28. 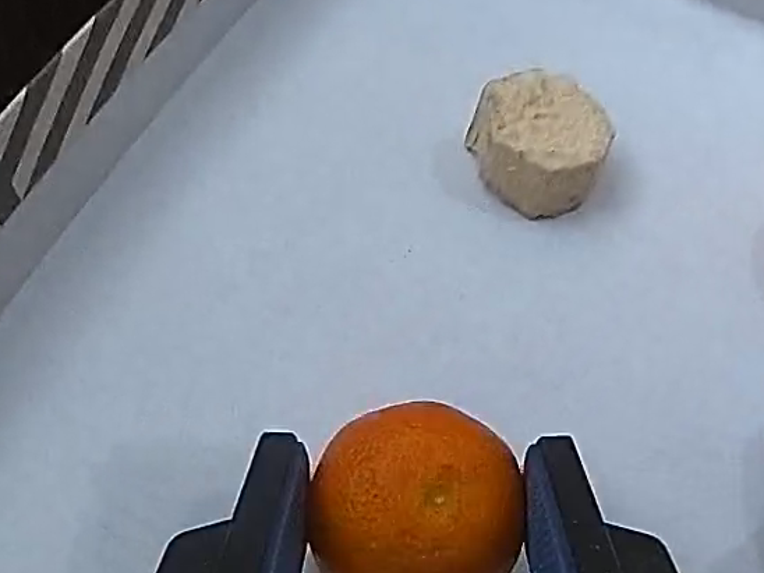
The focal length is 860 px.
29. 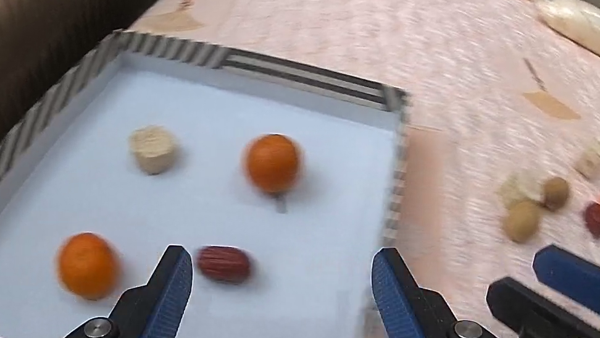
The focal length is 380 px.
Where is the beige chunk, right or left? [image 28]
right
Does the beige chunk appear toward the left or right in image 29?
left
